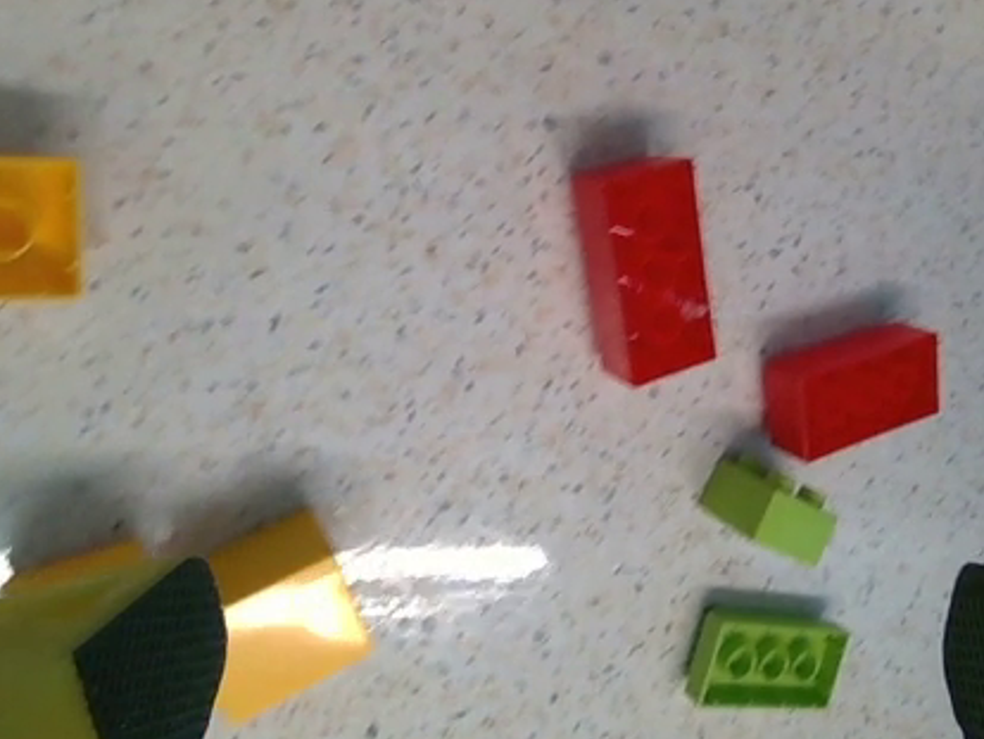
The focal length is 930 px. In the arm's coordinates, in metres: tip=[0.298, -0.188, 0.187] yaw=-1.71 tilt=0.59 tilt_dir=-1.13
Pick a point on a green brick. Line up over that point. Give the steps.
Green brick: at (752, 657)
Going straight down, the gripper lands at: (263, 304)
Gap right in the picture ~ 0.159 m
Gap up in the picture ~ -0.141 m
Picture right, in the arm's axes = (cos(yaw), sin(yaw)) = (cos(-1.71), sin(-1.71)) = (-0.139, -0.990)
Picture up, in the arm's axes = (-sin(yaw), cos(yaw)) = (0.990, -0.139)
Move = gap right * picture right + gap up * picture up = 0.159 * (-0.139, -0.990) + (-0.141) * (0.990, -0.139) = (-0.162, -0.138) m
Goal = tip + move = (0.298, -0.188) + (-0.162, -0.138) = (0.136, -0.326) m
Distance to move = sqrt((-0.162)**2 + (-0.138)**2) = 0.213 m
Lined up before the move (within 0.02 m)? 0.213 >= 0.02, so no
